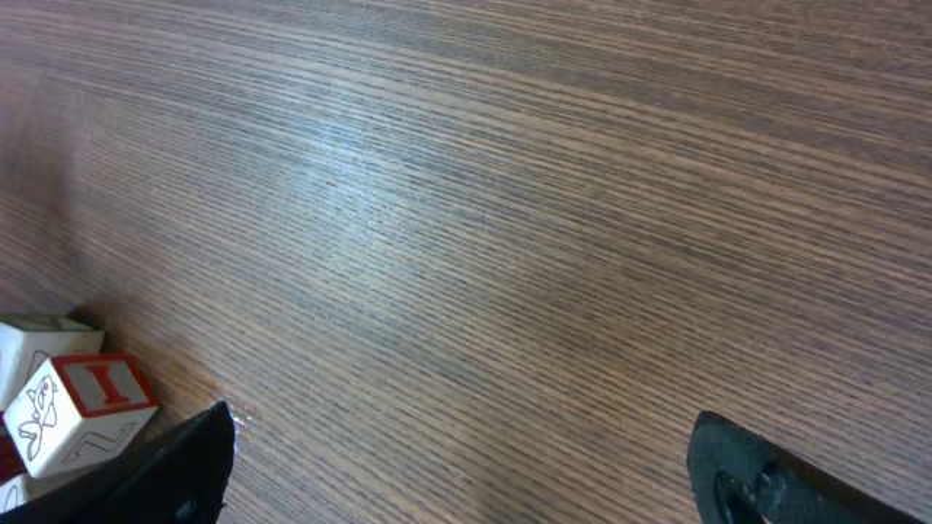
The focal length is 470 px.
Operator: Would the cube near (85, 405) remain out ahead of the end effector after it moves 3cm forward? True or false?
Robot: true
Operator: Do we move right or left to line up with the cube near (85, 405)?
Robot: left
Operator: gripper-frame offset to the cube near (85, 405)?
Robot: left by 13.0cm, down by 4.1cm, forward by 5.3cm
